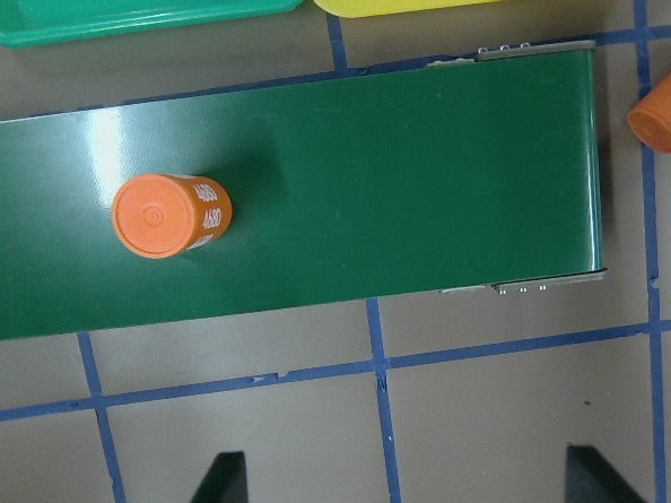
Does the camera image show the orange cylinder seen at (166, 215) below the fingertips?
no
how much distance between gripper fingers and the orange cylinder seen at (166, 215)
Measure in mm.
about 200 mm
